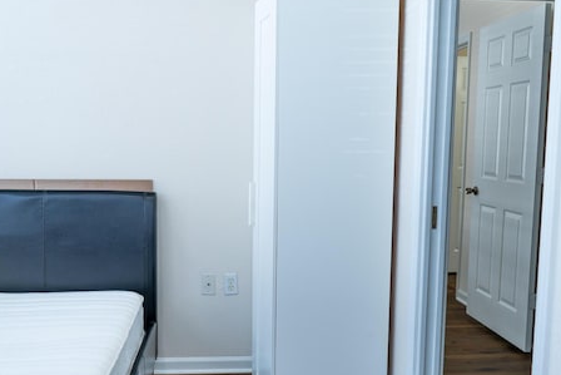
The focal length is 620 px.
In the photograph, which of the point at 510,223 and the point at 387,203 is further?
the point at 510,223

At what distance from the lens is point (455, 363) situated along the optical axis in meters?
3.37

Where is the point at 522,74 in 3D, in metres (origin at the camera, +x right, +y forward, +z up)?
(1.38, 3.60, 0.64)

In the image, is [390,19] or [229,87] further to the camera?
[229,87]

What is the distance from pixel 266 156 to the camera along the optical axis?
256cm

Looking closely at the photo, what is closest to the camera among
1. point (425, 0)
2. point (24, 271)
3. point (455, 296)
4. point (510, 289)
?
point (425, 0)

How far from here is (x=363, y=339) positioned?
8.18 feet

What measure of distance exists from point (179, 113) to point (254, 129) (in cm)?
46

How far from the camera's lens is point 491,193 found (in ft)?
12.9

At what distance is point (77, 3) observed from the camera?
9.66 ft

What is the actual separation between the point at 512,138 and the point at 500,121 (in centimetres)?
20

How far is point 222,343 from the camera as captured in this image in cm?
312

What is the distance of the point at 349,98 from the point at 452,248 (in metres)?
3.47

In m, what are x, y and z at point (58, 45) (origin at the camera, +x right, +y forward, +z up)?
(-1.05, 2.95, 0.67)

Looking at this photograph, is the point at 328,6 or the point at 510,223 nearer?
the point at 328,6

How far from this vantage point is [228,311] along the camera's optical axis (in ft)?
10.2

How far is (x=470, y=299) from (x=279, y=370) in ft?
7.14

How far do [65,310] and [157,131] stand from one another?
0.98 meters

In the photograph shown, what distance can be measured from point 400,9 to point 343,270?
3.44 ft

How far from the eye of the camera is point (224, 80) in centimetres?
303

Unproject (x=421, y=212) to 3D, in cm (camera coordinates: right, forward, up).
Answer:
(51, 226, -9)

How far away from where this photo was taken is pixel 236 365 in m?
3.13

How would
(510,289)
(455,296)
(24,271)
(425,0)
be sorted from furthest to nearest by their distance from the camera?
(455,296) → (510,289) → (24,271) → (425,0)
